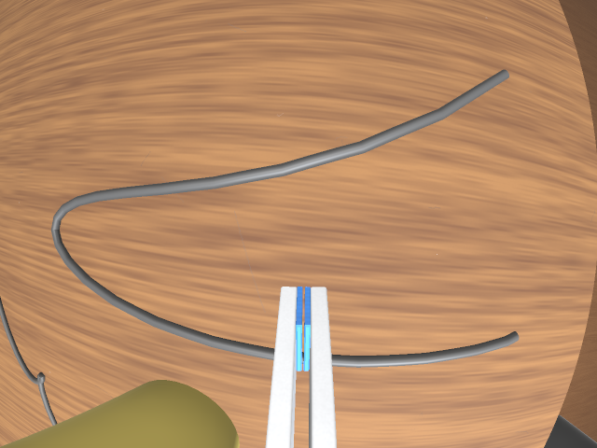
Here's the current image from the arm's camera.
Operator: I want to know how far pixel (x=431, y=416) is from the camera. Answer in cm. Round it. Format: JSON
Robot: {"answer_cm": 11}
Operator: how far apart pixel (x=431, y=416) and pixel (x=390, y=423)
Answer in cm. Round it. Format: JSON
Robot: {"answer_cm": 2}
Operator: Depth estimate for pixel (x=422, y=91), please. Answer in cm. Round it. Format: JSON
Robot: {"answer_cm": 11}
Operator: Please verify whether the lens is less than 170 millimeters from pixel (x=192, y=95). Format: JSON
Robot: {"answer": true}
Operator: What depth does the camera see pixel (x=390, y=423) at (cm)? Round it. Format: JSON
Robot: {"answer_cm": 11}
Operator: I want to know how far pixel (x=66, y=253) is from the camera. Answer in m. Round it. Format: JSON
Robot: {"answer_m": 0.12}
